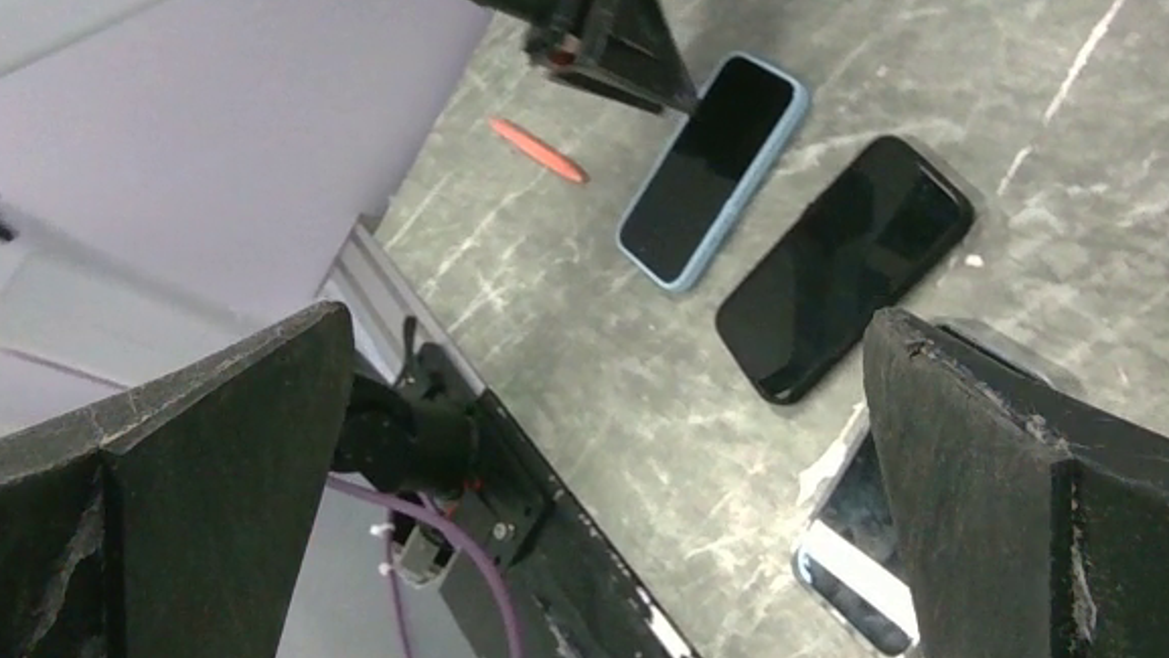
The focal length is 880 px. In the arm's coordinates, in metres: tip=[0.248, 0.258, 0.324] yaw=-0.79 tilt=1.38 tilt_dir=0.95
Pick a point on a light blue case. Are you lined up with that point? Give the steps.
Light blue case: pixel (760, 167)
Going straight down, the gripper lands at: (1130, 501)
Gap right in the picture ≈ -0.159 m
Gap up in the picture ≈ 0.209 m
Picture right, in the arm's axes = (cos(yaw), sin(yaw)) = (cos(-0.79), sin(-0.79)) = (0.704, -0.710)
Picture up, in the arm's axes = (-sin(yaw), cos(yaw)) = (0.710, 0.704)
Move = gap right * picture right + gap up * picture up = -0.159 * (0.704, -0.710) + 0.209 * (0.710, 0.704) = (0.036, 0.260) m
Goal = tip + move = (0.248, 0.258) + (0.036, 0.260) = (0.284, 0.518) m
Length of the move = sqrt(0.036^2 + 0.260^2) = 0.262 m
Lined up (within 0.02 m)? 0.262 >= 0.02, so no
